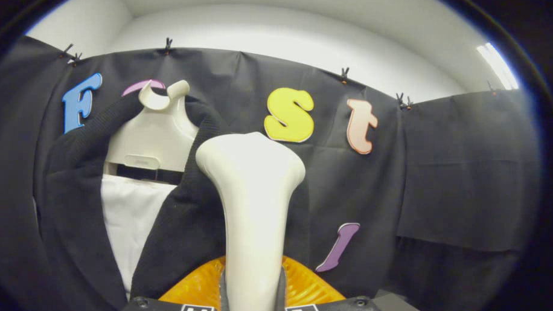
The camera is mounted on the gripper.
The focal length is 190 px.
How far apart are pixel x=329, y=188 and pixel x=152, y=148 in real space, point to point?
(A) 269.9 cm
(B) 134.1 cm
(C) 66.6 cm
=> C
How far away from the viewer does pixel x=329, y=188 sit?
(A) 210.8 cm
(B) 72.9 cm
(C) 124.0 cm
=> B
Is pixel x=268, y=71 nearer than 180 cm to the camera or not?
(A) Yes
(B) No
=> A
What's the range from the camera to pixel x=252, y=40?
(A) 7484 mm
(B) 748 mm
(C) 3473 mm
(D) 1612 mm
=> B
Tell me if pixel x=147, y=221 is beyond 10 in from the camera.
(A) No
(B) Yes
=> A
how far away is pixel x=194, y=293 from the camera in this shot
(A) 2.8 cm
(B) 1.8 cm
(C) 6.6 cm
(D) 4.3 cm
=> C
